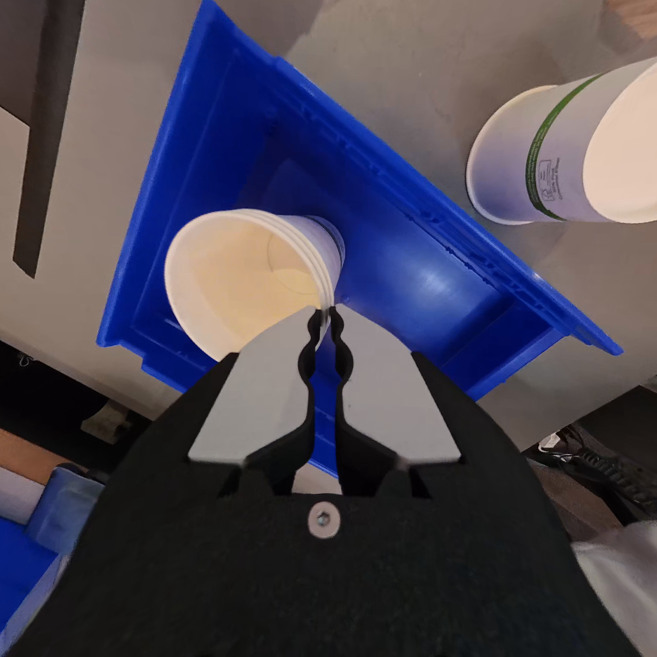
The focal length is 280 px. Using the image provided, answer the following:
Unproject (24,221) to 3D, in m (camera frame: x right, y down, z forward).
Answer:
(-0.301, -0.106, 0.273)

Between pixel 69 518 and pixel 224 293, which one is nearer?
pixel 224 293

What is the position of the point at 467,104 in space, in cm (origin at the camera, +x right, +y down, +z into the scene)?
(10.0, -16.1, 19.9)

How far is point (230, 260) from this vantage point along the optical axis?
158 mm

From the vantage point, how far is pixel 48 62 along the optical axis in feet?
0.698

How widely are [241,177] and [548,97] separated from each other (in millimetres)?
206

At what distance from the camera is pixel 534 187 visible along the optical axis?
15.4 centimetres

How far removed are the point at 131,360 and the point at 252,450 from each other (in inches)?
14.07

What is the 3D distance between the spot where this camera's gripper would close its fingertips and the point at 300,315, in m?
0.030

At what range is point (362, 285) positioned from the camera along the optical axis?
26.8cm

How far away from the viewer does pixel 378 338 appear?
0.102 m

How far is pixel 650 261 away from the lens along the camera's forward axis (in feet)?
0.759

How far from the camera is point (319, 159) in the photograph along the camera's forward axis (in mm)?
223

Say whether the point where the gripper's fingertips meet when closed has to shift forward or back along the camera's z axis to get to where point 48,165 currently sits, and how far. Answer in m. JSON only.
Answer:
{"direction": "forward", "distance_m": 0.104}

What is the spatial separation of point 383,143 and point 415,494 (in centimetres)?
14.2

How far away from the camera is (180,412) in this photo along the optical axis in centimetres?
7.4

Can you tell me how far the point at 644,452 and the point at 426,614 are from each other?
53.2 cm

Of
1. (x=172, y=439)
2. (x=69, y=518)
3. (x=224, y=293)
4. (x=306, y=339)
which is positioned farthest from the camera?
(x=69, y=518)

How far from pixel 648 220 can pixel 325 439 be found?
9.96 inches

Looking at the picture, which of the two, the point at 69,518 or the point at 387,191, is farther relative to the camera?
the point at 69,518

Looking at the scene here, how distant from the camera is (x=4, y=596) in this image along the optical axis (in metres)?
0.312

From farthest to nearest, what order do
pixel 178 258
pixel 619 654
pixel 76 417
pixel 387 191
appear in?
pixel 76 417 > pixel 387 191 > pixel 178 258 > pixel 619 654

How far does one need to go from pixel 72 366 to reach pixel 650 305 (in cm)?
63.2

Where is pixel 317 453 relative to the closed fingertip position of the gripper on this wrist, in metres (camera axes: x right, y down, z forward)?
(-0.009, 0.121, 0.102)

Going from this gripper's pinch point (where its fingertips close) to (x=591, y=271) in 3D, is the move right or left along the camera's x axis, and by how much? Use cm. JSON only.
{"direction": "right", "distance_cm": 23.1}

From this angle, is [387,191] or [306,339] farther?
[387,191]

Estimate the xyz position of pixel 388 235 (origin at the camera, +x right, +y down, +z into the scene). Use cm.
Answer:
(5.3, -8.2, 24.4)
